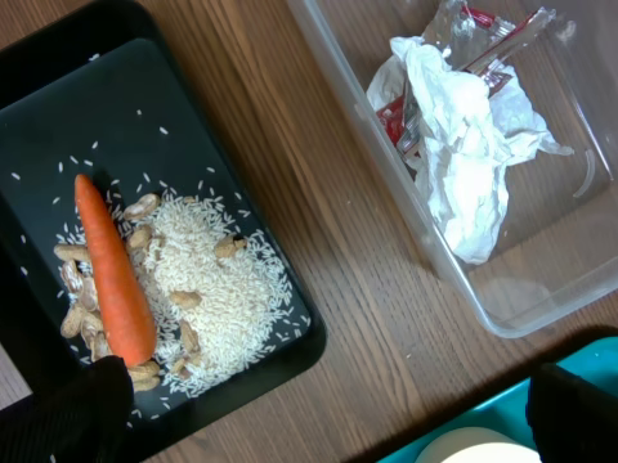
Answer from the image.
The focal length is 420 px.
From the lens, point (406, 328) is about 319 millimeters away.
Point (406, 328) lies at a distance from point (62, 416) of about 276 millimeters.
Of point (515, 196) and point (62, 416), the more distant from the viewpoint is point (515, 196).
